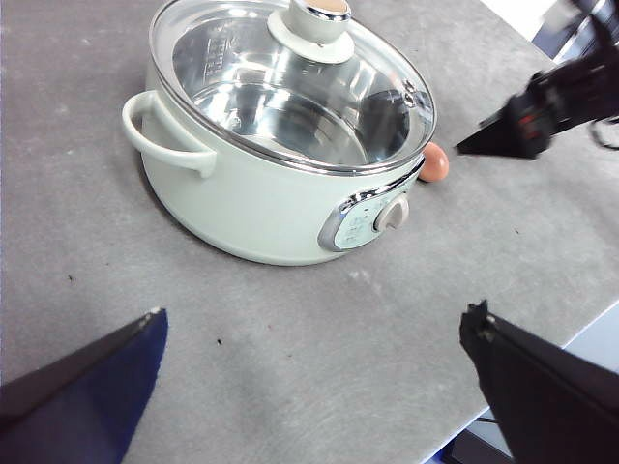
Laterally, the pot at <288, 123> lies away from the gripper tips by three centimetres left.
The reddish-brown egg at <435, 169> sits forty-three centimetres from the gripper's fingertips.
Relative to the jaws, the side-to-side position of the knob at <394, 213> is six centimetres right.
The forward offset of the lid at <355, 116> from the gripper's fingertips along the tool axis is thirty-seven centimetres.
